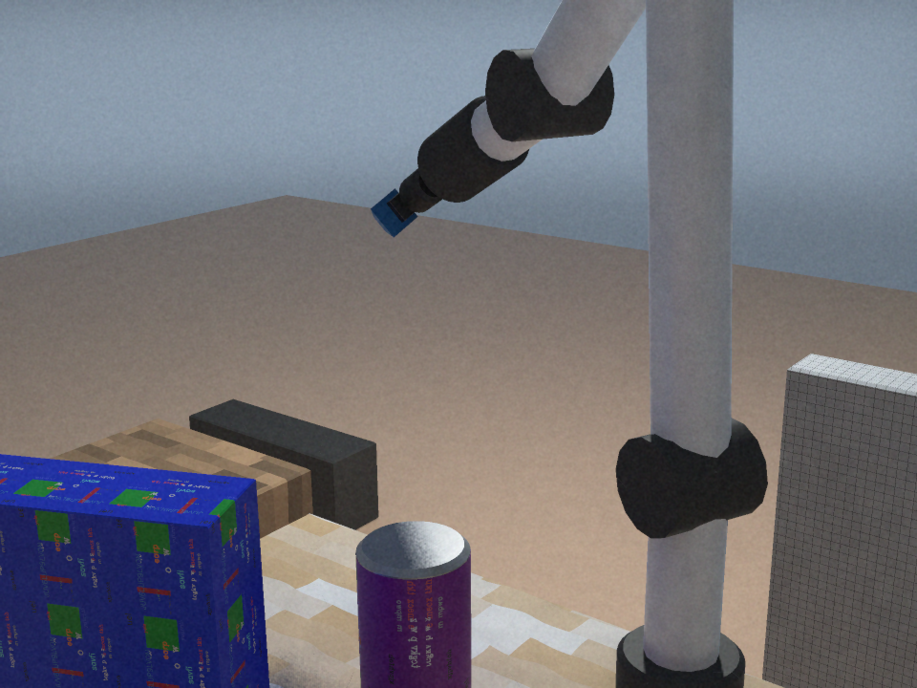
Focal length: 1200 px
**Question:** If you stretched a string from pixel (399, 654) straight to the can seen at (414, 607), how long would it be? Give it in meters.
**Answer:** 0.04

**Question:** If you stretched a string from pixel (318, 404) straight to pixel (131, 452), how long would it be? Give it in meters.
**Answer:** 1.62

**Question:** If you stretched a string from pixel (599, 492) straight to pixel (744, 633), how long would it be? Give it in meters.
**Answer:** 0.70

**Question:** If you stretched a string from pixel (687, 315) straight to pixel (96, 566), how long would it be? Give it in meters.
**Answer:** 0.35

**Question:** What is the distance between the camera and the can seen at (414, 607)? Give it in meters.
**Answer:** 0.74

